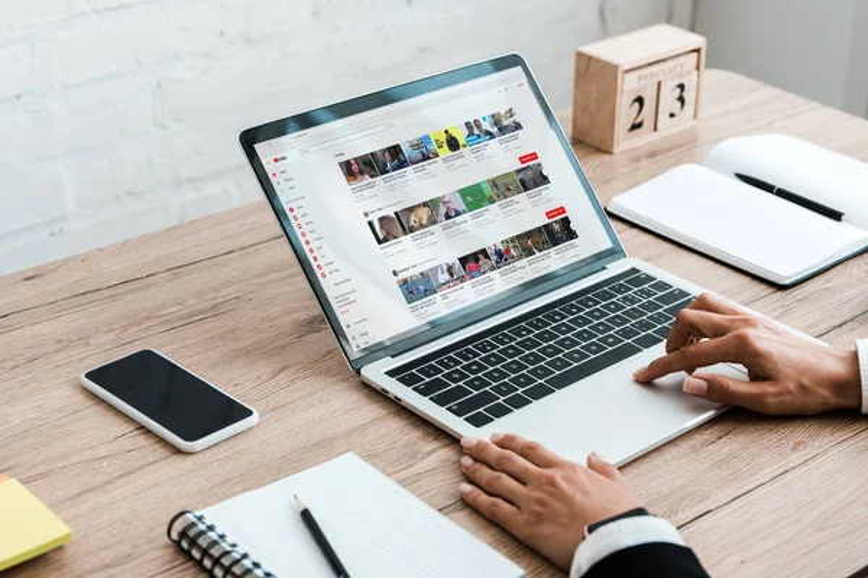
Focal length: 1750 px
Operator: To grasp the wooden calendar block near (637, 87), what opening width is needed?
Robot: 0.10 meters
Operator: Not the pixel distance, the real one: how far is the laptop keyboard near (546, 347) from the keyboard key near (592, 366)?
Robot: 0.04 meters
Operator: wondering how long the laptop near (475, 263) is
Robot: 0.36 meters
